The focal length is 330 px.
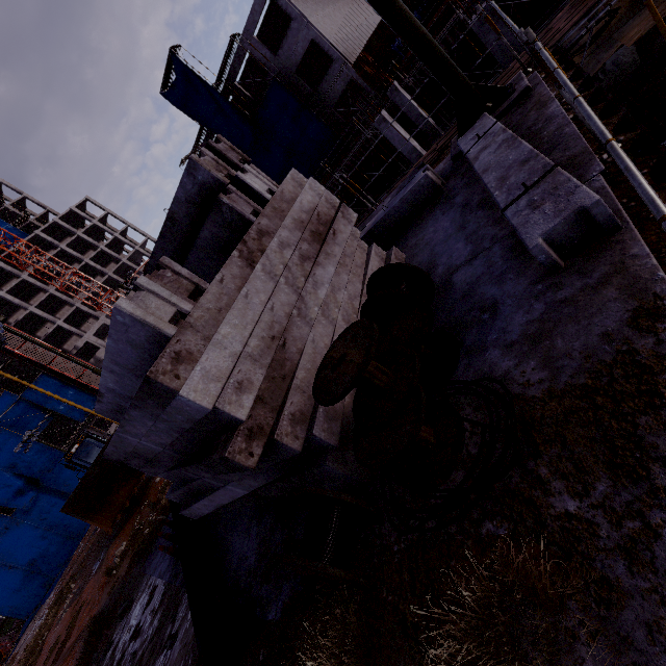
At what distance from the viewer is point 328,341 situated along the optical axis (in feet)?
13.2

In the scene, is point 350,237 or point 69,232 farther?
point 69,232

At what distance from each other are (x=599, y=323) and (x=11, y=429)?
59742 millimetres

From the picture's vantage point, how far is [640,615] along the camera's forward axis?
1505mm

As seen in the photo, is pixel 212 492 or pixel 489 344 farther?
pixel 212 492

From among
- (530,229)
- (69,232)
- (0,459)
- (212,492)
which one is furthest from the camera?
(69,232)

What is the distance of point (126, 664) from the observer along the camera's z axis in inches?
249

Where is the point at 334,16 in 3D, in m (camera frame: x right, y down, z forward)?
(0.14, -28.09, 29.52)

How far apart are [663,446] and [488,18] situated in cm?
700

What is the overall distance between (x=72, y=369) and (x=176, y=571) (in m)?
52.9

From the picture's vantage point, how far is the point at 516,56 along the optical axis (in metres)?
5.80

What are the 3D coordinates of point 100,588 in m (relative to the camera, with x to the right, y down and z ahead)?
(-8.51, 9.35, 12.19)

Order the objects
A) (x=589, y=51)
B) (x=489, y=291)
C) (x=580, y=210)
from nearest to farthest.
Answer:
1. (x=580, y=210)
2. (x=489, y=291)
3. (x=589, y=51)

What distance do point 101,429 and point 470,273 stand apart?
63288 millimetres

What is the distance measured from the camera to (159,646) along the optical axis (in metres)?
5.57

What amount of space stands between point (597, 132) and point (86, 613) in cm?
1853

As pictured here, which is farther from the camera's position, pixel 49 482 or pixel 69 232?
pixel 69 232

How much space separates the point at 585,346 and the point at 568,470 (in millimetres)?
900

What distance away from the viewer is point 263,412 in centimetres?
323

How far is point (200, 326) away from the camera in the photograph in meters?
3.16

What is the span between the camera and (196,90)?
94.6ft

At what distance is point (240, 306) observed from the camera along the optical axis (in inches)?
137

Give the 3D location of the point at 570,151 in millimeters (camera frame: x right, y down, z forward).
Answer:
(2664, -2034, 3730)
